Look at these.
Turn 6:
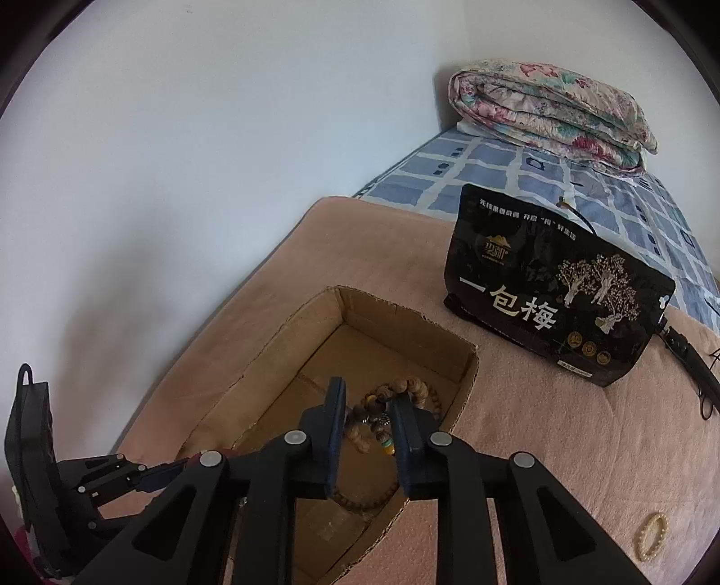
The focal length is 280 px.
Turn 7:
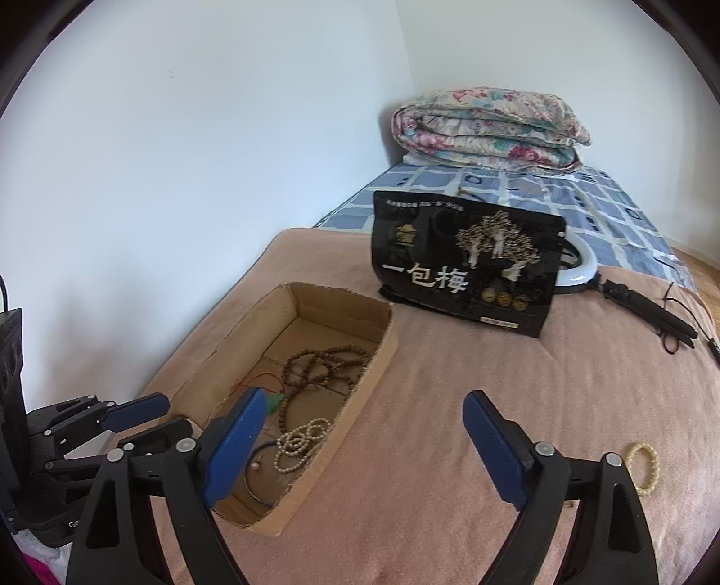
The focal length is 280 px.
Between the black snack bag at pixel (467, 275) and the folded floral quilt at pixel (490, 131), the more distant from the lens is the folded floral quilt.
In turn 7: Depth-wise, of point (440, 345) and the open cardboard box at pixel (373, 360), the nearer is the open cardboard box at pixel (373, 360).
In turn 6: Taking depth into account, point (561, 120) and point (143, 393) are 122.9 centimeters apart.
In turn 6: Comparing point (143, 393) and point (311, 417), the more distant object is point (143, 393).
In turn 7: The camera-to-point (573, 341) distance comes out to 27.6 centimeters.
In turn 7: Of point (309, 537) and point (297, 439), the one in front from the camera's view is point (309, 537).
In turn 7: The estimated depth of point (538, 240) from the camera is 24.4 centimeters.
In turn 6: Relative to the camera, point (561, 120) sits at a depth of 54.0 centimeters.
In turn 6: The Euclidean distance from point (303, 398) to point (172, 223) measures 27.5 centimeters.
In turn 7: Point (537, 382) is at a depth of 25.3 centimeters.
